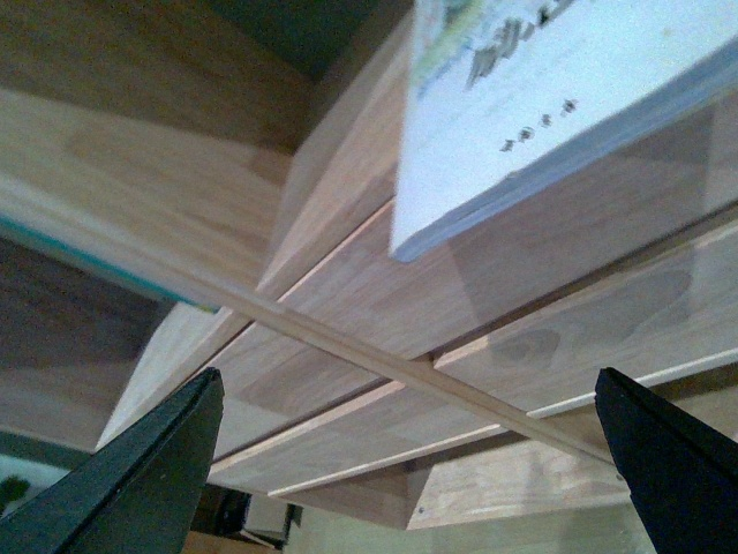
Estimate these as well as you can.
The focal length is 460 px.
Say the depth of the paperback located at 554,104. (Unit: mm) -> Around 134 mm.
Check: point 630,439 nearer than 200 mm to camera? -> Yes.
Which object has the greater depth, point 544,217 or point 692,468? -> That would be point 544,217.
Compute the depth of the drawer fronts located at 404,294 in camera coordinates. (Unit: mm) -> It's roughly 321 mm from the lens.
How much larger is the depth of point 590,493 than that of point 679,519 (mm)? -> Around 622 mm, I think.
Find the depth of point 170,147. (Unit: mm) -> It's 357 mm away.
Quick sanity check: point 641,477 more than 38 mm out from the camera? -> Yes.
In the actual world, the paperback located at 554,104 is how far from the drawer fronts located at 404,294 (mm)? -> Looks like 199 mm.
